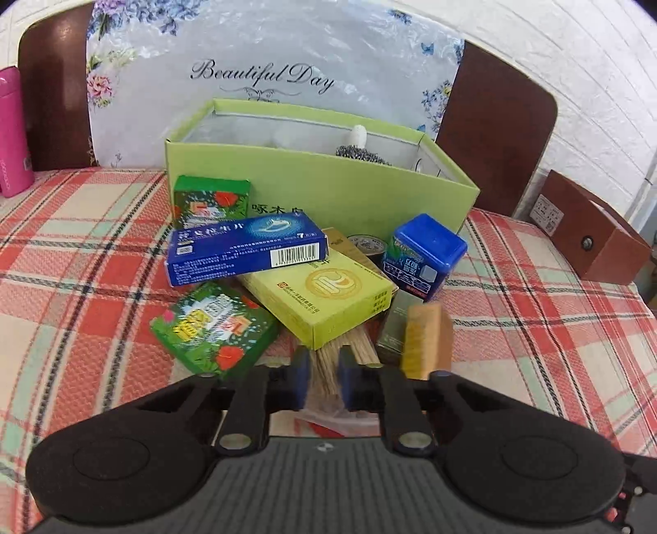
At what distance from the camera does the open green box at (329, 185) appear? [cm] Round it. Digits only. 24
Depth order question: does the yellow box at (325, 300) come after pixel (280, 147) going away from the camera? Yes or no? No
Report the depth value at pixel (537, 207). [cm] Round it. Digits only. 46
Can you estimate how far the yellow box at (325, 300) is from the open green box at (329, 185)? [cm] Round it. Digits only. 11
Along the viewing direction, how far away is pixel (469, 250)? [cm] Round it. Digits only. 34
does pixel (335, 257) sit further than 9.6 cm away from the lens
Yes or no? Yes
